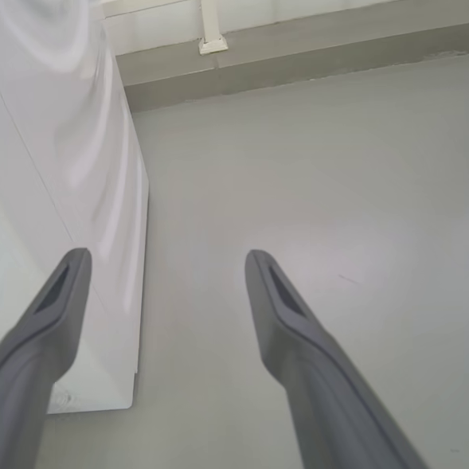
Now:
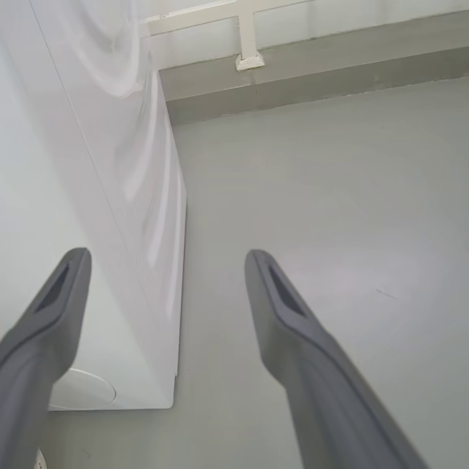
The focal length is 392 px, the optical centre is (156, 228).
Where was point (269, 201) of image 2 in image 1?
[233, 188]
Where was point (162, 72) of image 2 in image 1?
[120, 56]
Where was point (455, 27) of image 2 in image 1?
[415, 11]
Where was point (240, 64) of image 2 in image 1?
[203, 47]
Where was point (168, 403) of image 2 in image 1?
[127, 403]
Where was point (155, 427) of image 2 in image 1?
[114, 430]
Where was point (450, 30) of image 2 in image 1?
[411, 14]
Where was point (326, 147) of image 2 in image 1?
[290, 132]
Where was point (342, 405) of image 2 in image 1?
on the gripper
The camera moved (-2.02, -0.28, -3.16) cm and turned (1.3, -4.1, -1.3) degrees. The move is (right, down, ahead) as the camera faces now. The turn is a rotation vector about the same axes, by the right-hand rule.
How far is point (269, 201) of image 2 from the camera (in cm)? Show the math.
Same point in image 1: (233, 188)
Lens distortion: small
With the camera's turn undone = (233, 188) rotated by (-1.3, 4.1, 1.3) degrees = (263, 198)
Disparity in x = 263 - 269 = -6 px, too small to triangulate
Depth ≈ 73.5 cm
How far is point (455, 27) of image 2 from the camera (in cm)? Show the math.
Same point in image 1: (415, 11)
Lens distortion: too large to triangulate
Depth ≈ 96.2 cm
